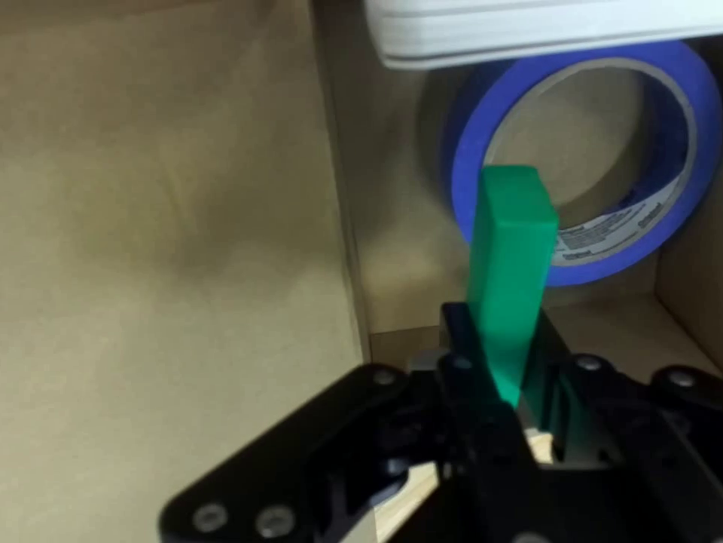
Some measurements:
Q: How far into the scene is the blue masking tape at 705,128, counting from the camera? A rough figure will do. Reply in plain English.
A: The depth is 19 cm.
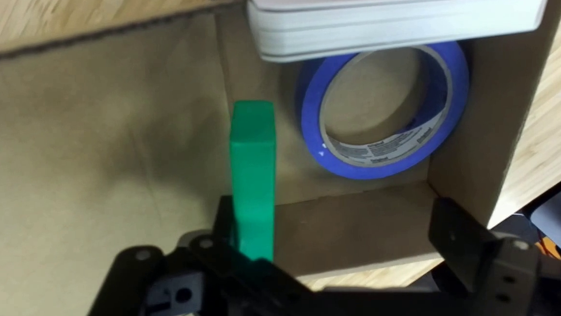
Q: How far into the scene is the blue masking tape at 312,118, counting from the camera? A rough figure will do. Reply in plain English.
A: The depth is 21 cm.
